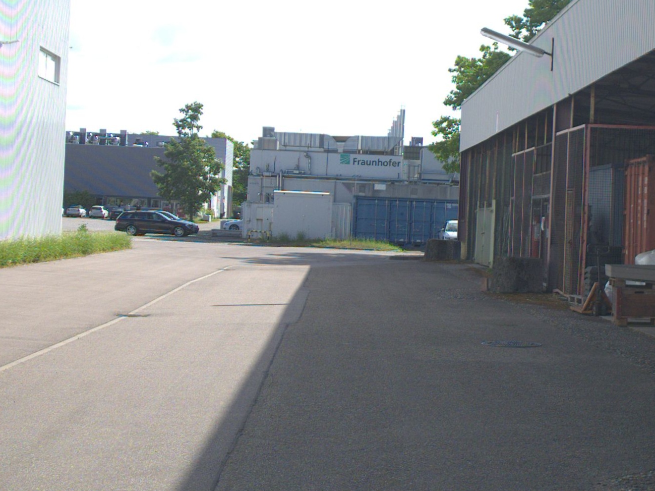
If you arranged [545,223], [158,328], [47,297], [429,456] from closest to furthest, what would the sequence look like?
1. [429,456]
2. [158,328]
3. [47,297]
4. [545,223]

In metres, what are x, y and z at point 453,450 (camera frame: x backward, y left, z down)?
(-11.20, -0.83, 1.34)

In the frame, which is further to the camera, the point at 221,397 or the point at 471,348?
the point at 471,348

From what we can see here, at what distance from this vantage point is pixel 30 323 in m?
22.4

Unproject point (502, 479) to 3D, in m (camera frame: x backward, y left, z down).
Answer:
(-10.01, -1.02, 1.36)

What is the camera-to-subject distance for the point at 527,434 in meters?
12.0

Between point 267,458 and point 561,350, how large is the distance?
32.5 feet

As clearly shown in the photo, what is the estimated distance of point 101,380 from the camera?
50.2 feet

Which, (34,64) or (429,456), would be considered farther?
(34,64)

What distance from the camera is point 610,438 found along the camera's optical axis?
1200 cm

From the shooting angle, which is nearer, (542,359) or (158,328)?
(542,359)

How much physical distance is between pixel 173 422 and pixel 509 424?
251 cm

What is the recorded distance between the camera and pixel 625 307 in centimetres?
2703

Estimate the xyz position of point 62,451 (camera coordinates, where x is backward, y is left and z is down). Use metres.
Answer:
(-10.86, 1.70, 1.31)

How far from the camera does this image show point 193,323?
77.8ft

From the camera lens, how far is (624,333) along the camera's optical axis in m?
22.8

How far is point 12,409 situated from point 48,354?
205 inches

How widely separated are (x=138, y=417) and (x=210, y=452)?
1879 mm

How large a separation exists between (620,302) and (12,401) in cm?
1524

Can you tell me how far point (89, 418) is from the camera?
12566mm

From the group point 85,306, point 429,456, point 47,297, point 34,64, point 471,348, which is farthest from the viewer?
point 34,64

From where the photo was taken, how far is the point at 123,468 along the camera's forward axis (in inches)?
399

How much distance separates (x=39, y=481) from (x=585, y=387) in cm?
717
